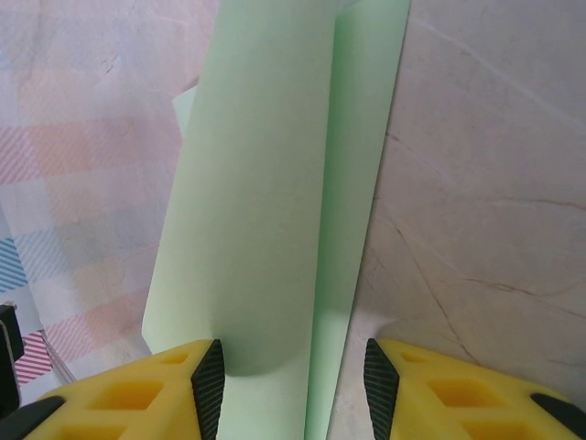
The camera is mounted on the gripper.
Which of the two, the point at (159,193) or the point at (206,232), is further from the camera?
The point at (159,193).
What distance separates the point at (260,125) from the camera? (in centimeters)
8.2cm.
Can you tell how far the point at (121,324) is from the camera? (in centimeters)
25.4cm.
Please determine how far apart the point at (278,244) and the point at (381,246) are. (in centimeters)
2.4cm.
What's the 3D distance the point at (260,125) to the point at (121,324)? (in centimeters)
22.6cm.
